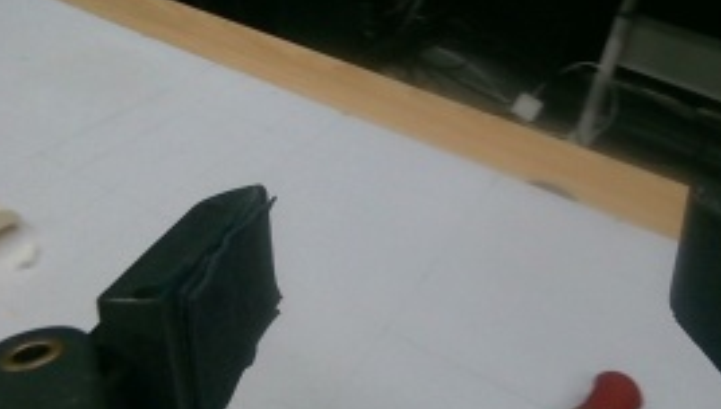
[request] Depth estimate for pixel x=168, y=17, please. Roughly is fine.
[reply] 57 centimeters
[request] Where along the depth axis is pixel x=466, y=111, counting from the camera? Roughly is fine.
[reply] 47 centimeters
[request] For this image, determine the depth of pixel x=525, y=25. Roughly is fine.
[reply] 176 centimeters
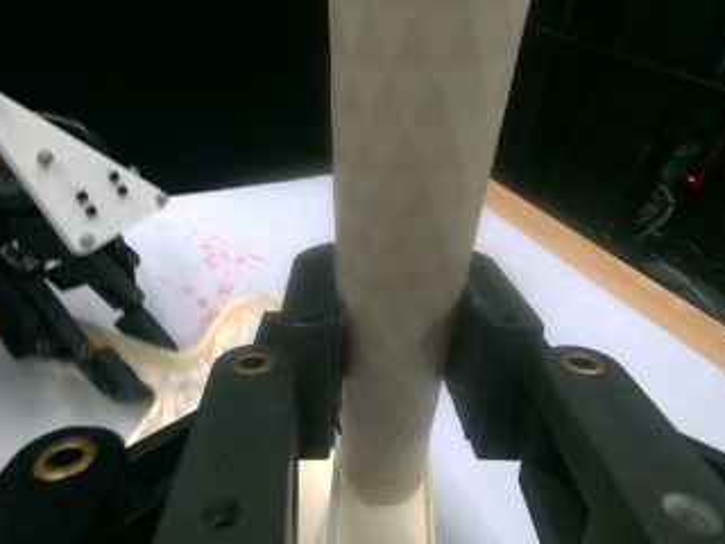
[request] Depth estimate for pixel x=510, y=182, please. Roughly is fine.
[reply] 153 centimeters
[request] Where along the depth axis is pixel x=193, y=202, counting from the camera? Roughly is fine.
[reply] 48 centimeters
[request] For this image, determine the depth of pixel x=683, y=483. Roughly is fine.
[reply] 5 centimeters
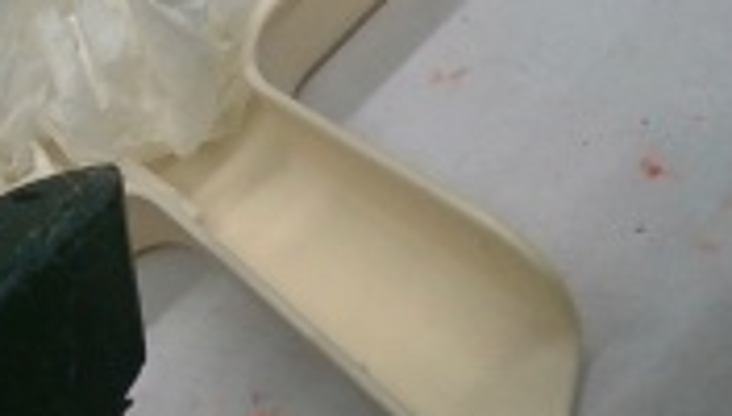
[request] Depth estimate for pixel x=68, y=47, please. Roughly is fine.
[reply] 15 centimeters
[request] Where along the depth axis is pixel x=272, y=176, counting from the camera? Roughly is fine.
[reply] 16 centimeters
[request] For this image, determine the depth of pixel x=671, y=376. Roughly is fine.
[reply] 12 centimeters
